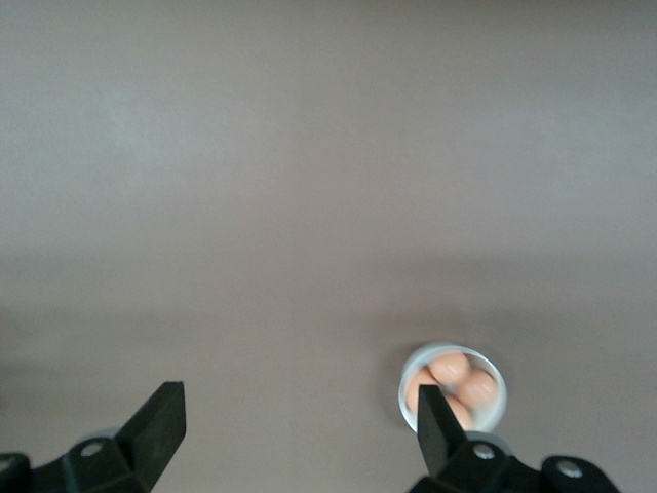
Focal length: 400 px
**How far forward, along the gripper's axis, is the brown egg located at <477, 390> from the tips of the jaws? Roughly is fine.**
Estimated 27 centimeters.

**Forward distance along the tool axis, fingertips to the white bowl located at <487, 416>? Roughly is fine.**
Roughly 28 centimeters.

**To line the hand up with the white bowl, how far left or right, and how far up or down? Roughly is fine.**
Move 20 centimeters right and 17 centimeters down to align with the white bowl.

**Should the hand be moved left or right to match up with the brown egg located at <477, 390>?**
Right, I think.

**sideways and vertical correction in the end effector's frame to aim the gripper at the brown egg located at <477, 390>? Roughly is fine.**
To center the brown egg located at <477, 390> on the tool axis, the gripper moves 18 centimeters right and 13 centimeters down.

